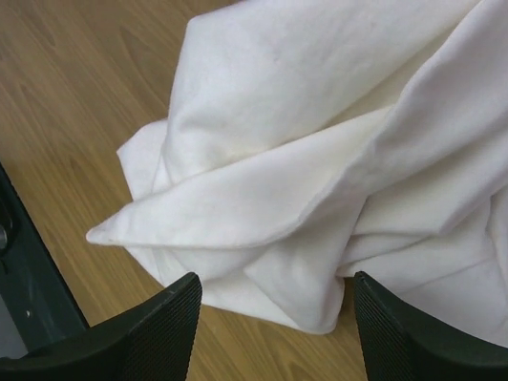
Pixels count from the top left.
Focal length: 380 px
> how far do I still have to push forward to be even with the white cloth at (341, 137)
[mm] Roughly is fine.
45 millimetres
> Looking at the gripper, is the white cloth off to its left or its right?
right
